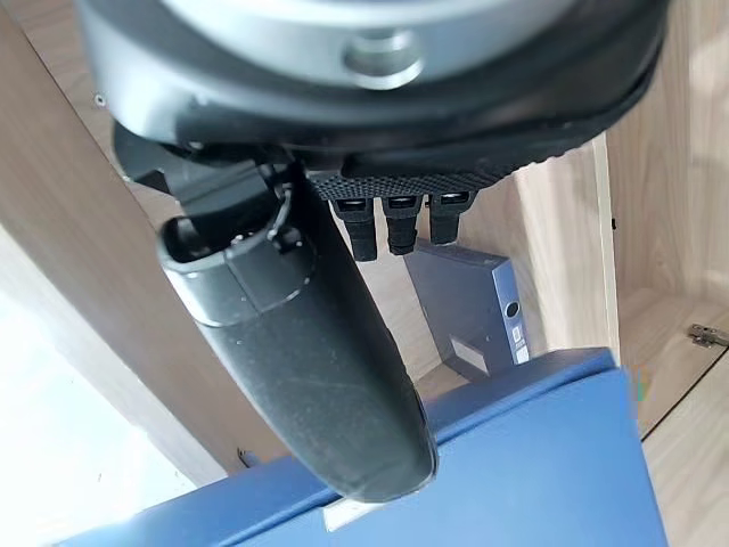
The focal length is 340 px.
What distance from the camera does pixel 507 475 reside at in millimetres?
155

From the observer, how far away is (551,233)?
1.127 ft

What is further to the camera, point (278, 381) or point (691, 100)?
point (691, 100)

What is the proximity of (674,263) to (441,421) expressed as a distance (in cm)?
67.9

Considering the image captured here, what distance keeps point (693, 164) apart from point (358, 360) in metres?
0.679

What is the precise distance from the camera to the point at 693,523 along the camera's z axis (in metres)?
0.382

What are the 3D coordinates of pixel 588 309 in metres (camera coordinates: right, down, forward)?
(0.231, 0.025, 0.357)

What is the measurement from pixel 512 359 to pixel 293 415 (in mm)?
455

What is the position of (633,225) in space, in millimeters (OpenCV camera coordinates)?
(483, -108, 620)

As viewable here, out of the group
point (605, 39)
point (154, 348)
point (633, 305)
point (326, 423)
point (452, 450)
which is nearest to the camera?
point (605, 39)

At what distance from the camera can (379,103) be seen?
45mm

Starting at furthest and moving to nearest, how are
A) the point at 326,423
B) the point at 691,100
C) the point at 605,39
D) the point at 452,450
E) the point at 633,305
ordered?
the point at 633,305
the point at 691,100
the point at 452,450
the point at 326,423
the point at 605,39

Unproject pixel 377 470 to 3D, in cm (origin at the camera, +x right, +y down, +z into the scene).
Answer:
(0.3, 3.8, 7.1)

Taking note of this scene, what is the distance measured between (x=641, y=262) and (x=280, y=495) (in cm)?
76.0

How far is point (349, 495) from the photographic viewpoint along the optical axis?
0.247 feet

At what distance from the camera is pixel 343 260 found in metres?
0.063

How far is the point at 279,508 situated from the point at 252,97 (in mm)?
132

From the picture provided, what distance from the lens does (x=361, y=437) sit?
0.067 meters

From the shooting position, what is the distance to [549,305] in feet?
1.311

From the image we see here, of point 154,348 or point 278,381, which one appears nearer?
point 278,381

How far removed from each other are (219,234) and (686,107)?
2.195 feet

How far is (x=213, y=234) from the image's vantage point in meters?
0.056

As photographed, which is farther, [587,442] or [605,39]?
[587,442]
